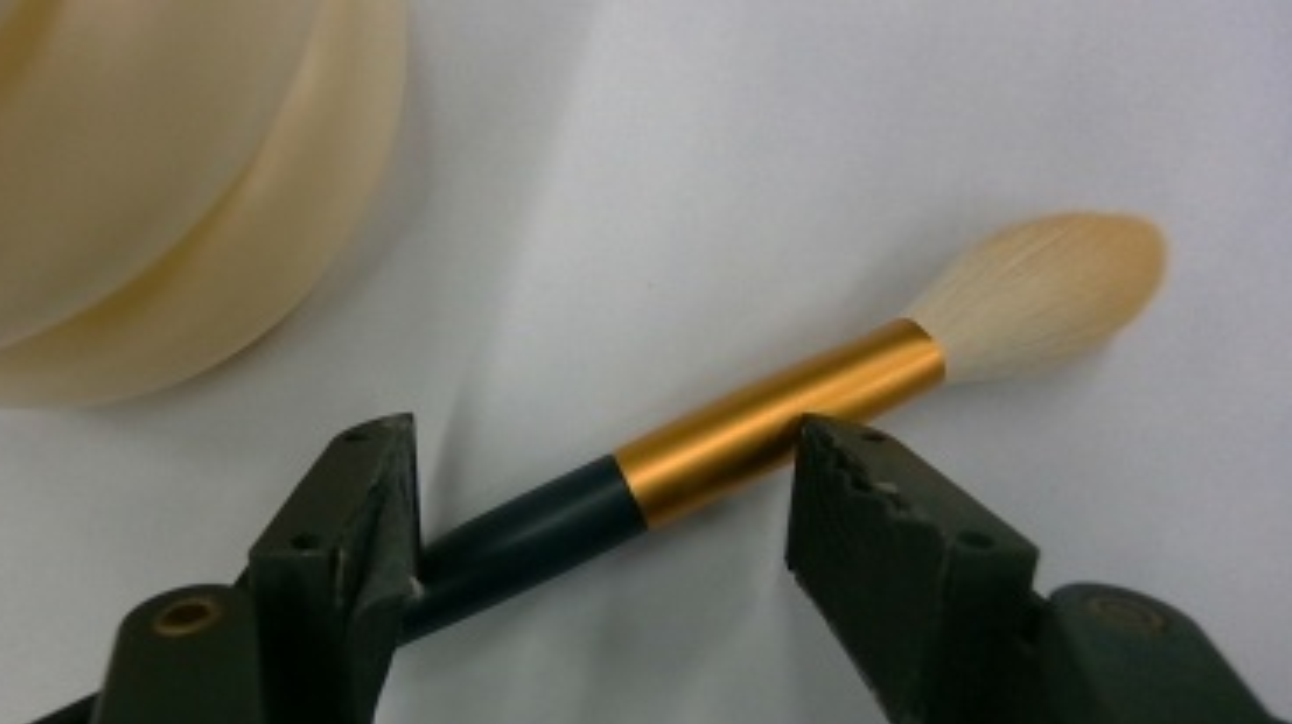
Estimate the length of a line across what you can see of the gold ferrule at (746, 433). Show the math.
Actual size ≈ 4.6 cm
Endpoints: (631, 491), (932, 341)
Size in pixels = sqrt((932 - 631)^2 + (491 - 341)^2) = 336 px
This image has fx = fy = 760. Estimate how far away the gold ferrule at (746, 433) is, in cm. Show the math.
Distance from the camera = focal length * actual size / size in pixels = 760 * 4.6 / 336 = 10.4 cm
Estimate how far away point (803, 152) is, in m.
0.116
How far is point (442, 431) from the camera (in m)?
0.116
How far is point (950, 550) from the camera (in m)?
0.063
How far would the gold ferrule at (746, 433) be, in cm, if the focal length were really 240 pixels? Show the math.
Distance from the camera = focal length * actual size / size in pixels = 240 * 4.6 / 336 = 3.3 cm
